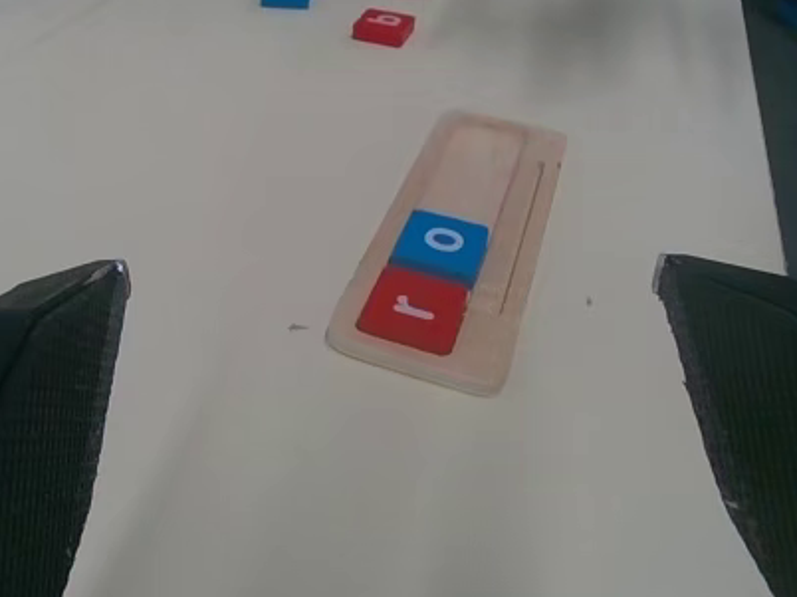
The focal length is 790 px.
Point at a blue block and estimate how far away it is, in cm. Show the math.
Location: (441, 246)
Endpoints: (401, 232), (482, 258)
Apparent size = sqrt((482 - 401)^2 + (258 - 232)^2) = 85 px
Real size ≈ 3.4 cm
Depth = focal length * real size / apparent size = 790 * 3.4 / 85 = 31.6 cm
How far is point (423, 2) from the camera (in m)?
0.545
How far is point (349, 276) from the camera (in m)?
0.307
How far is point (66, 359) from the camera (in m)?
0.082
